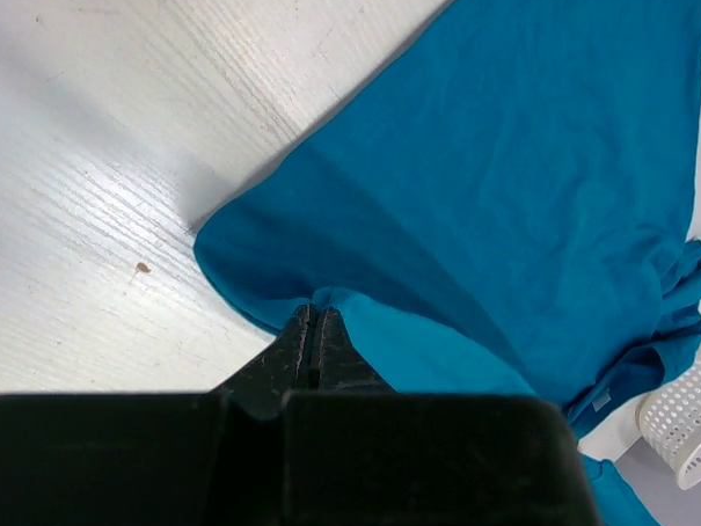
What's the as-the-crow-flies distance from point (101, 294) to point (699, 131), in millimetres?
They're about 449 millimetres apart.
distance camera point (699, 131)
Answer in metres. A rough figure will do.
That's 0.37 metres.
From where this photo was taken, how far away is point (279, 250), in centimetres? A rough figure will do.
Somewhere near 24 centimetres.
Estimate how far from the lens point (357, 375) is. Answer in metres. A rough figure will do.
Point (357, 375) sits about 0.09 metres away.
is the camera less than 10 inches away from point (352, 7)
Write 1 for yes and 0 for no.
1
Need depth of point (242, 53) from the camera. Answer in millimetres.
Estimated at 190 millimetres.
